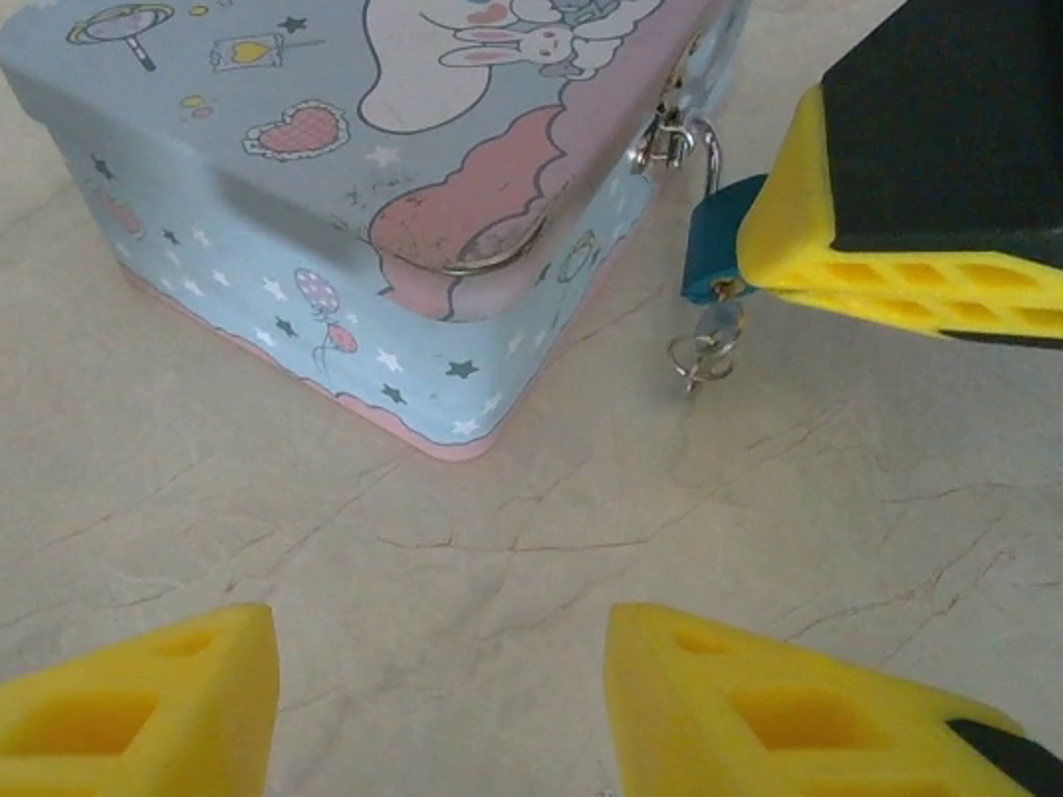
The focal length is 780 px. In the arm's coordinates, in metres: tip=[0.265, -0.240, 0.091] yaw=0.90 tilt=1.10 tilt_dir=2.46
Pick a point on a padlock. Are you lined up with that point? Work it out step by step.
Padlock: at (714, 240)
Going straight down, the gripper lands at: (435, 757)
Gap right in the picture ≈ 0.065 m
Gap up in the picture ≈ 0.100 m
Picture right, in the arm's axes = (cos(yaw), sin(yaw)) = (cos(0.90), sin(0.90)) = (0.622, 0.783)
Picture up, in the arm's axes = (-sin(yaw), cos(yaw)) = (-0.783, 0.622)
Move = gap right × picture right + gap up × picture up = 0.065 × (0.622, 0.783) + 0.100 × (-0.783, 0.622) = (-0.038, 0.113) m
Goal = tip + move = (0.265, -0.240) + (-0.038, 0.113) = (0.227, -0.127) m
Length of the move = √((-0.038)² + 0.113²) = 0.119 m
Lined up (within 0.02 m)? 0.119 ≥ 0.02, so no
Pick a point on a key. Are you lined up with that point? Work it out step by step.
Key: at (705, 355)
Going straight down, the gripper lands at: (435, 757)
Gap right in the picture ≈ 0.071 m
Gap up in the picture ≈ 0.092 m
Picture right, in the arm's axes = (cos(yaw), sin(yaw)) = (cos(0.90), sin(0.90)) = (0.622, 0.783)
Picture up, in the arm's axes = (-sin(yaw), cos(yaw)) = (-0.783, 0.622)
Move = gap right × picture right + gap up × picture up = 0.071 × (0.622, 0.783) + 0.092 × (-0.783, 0.622) = (-0.028, 0.113) m
Goal = tip + move = (0.265, -0.240) + (-0.028, 0.113) = (0.237, -0.127) m
Length of the move = √((-0.028)² + 0.113²) = 0.116 m
Lined up (within 0.02 m)? 0.116 ≥ 0.02, so no
